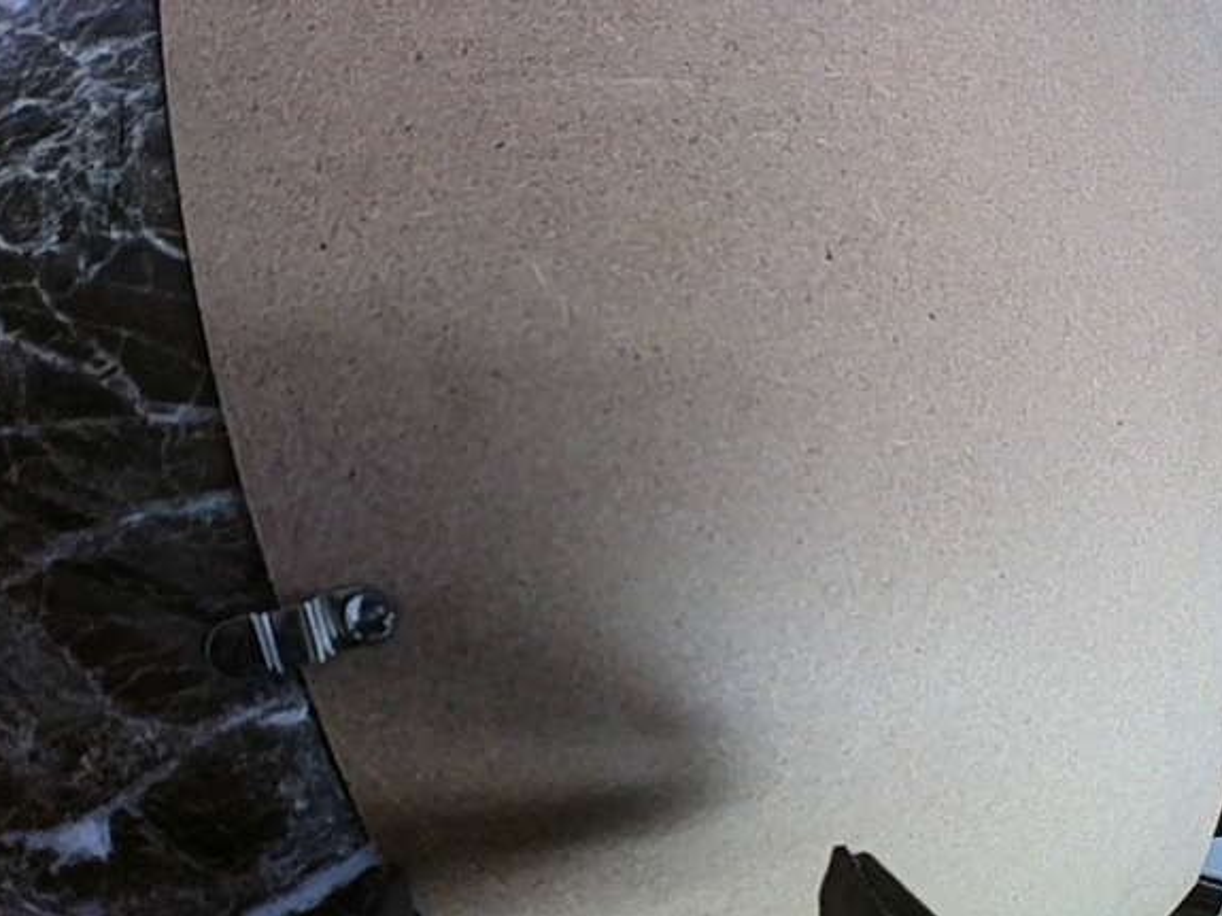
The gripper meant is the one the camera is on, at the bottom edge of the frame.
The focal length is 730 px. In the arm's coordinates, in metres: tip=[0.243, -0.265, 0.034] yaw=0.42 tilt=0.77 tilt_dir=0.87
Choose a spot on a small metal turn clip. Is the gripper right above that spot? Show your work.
Small metal turn clip: at (307, 632)
Where the gripper would land: (558, 859)
Offset right in the image: about -0.032 m
Offset up in the image: about 0.041 m
Image right, in the arm's axes = (cos(yaw), sin(yaw)) = (cos(0.42), sin(0.42)) = (0.913, 0.408)
Image up, in the arm's axes = (-sin(yaw), cos(yaw)) = (-0.408, 0.913)
Move = offset right * image right + offset up * image up = -0.032 * (0.913, 0.408) + 0.041 * (-0.408, 0.913) = (-0.046, 0.024) m
New position = tip + move = (0.243, -0.265) + (-0.046, 0.024) = (0.197, -0.241) m
Distance to move = sqrt((-0.046)^2 + 0.024^2) = 0.052 m
Lined up (within 0.02 m)? 0.052 >= 0.02, so no
